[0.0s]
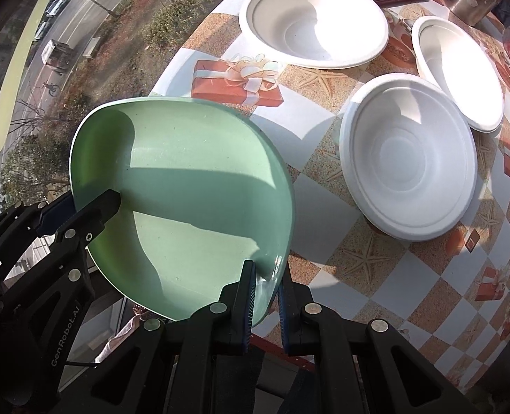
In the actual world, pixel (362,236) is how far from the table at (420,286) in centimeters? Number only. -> 8.7
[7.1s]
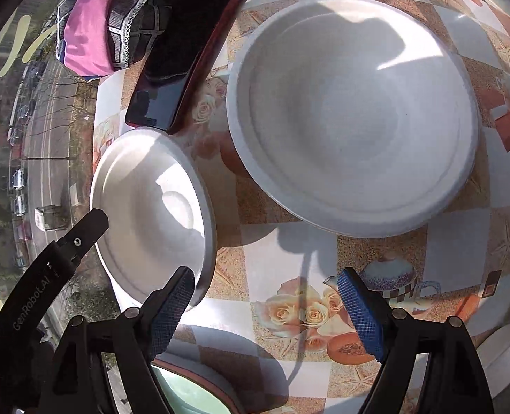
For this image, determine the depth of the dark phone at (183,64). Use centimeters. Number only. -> 16.1
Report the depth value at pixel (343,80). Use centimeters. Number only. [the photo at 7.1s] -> 12.5
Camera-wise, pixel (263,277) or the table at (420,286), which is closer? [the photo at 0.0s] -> pixel (263,277)
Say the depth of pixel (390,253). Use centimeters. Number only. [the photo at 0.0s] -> 15.0
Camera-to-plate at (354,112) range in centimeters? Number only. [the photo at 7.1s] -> 12.7
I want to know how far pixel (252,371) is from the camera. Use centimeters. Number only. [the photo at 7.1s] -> 18.9
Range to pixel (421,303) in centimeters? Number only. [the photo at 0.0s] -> 14.5
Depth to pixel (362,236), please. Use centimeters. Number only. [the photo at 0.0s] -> 15.4
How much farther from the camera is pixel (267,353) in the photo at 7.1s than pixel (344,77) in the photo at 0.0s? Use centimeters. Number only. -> 3.9
